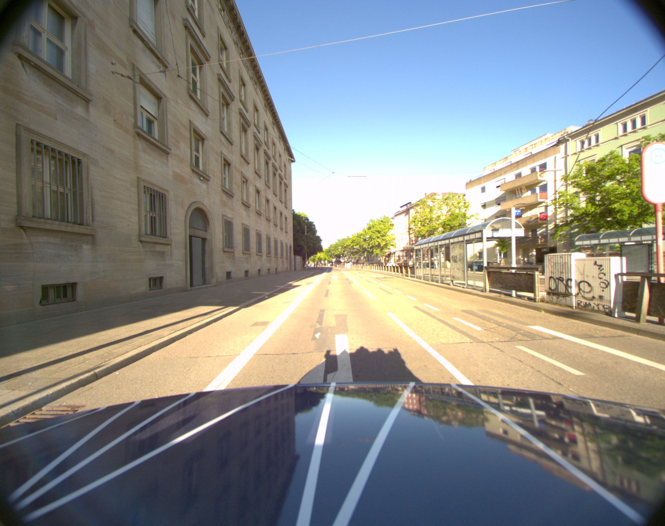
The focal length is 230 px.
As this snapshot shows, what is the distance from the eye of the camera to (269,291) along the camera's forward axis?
13755 millimetres

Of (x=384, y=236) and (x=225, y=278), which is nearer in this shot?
(x=225, y=278)

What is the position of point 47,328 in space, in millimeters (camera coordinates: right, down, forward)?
(-6967, 1522, 5672)

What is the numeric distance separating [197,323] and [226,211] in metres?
11.6

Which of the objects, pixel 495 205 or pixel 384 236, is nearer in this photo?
pixel 495 205

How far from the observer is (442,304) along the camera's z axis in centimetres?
843

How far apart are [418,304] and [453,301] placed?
1580 millimetres

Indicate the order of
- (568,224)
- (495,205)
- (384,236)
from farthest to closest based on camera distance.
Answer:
(384,236), (495,205), (568,224)

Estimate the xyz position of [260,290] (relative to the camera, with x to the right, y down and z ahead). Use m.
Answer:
(-4.34, 1.48, 13.78)

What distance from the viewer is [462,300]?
30.3 ft

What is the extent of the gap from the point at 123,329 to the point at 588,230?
123 feet

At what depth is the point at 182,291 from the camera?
37.0 ft

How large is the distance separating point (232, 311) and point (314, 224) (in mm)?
54864

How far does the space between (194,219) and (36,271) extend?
7.42 meters

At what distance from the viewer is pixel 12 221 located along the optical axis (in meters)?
5.41

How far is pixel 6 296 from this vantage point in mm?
5289

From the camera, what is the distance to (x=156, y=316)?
7.12m

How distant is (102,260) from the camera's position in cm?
747

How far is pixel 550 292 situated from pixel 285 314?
311 inches

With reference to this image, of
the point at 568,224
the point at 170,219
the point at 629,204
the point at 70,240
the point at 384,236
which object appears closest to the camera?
the point at 70,240

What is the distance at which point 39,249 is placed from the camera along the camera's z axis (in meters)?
5.89

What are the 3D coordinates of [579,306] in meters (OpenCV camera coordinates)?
(6.23, 1.03, 5.91)

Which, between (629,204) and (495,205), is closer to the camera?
(629,204)
